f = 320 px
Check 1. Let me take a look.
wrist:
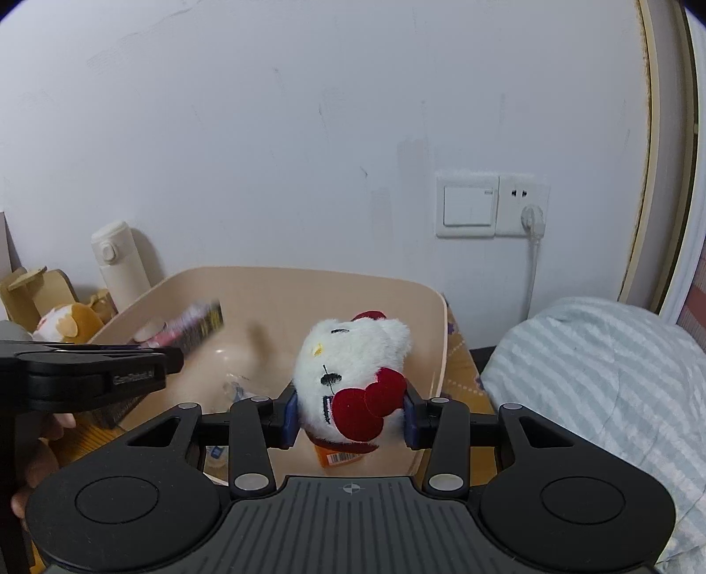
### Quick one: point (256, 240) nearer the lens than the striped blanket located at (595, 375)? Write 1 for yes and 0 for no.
0

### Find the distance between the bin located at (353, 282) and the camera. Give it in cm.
29.5

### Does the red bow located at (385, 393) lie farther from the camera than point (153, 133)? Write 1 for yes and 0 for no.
0

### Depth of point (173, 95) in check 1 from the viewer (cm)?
31.3

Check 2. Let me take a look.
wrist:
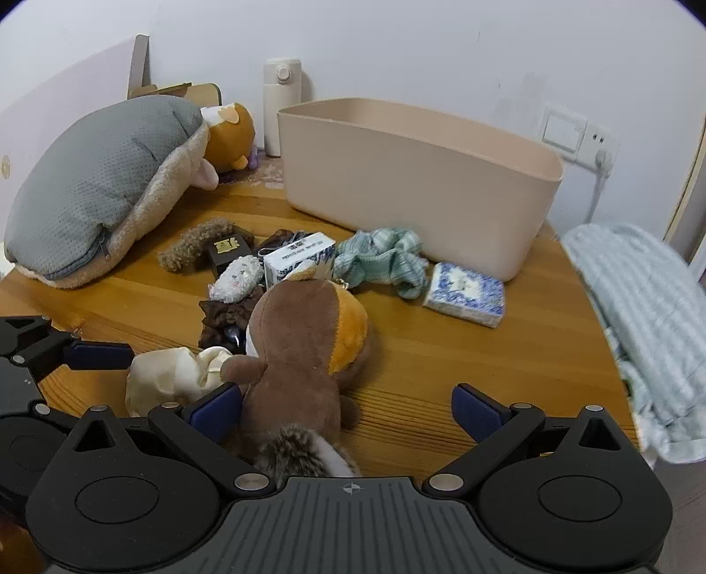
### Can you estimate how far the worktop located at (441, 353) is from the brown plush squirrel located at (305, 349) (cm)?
11.8

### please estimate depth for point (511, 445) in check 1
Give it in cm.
6.9

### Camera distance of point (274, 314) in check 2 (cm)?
17.0

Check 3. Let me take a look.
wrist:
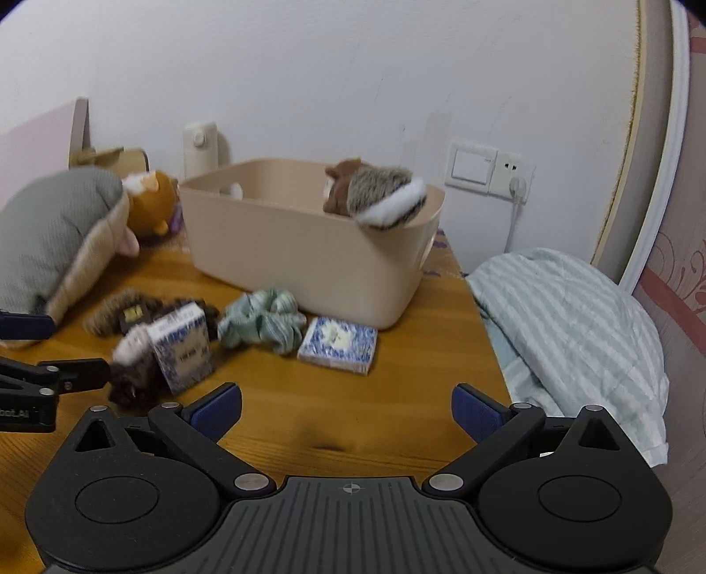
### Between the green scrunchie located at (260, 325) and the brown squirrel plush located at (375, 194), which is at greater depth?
green scrunchie

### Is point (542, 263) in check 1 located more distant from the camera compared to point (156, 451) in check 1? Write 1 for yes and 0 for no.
1

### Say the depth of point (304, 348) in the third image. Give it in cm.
28.8

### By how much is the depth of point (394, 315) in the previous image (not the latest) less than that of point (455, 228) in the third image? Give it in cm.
35.3

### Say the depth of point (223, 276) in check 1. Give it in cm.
34.2

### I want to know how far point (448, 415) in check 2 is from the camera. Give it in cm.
20.0

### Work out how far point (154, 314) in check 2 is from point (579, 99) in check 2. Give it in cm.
69.8

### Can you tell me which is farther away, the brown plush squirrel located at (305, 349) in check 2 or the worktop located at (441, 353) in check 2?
worktop

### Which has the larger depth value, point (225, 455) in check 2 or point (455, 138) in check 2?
point (455, 138) in check 2

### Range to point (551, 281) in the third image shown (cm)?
42.6

